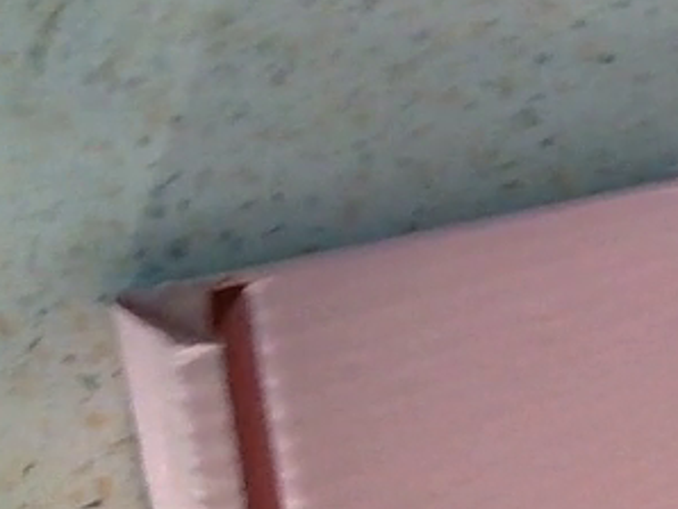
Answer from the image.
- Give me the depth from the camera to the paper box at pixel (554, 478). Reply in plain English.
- From the viewpoint of this photo, the paper box at pixel (554, 478) is 138 millimeters away.
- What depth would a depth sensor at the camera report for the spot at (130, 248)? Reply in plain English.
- From the viewpoint of this photo, the spot at (130, 248) is 147 millimeters away.
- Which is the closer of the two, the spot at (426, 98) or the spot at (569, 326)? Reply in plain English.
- Comparing how far the spot at (426, 98) and the spot at (569, 326) are from the camera, the nearer is the spot at (569, 326).
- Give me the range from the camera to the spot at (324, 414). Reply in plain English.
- The camera sees the spot at (324, 414) at a depth of 117 millimeters.
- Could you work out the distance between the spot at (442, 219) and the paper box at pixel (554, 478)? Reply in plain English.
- The straight-line distance between the spot at (442, 219) and the paper box at pixel (554, 478) is 62 millimeters.
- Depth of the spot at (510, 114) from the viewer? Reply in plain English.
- The distance between the lens and the spot at (510, 114) is 190 millimeters.
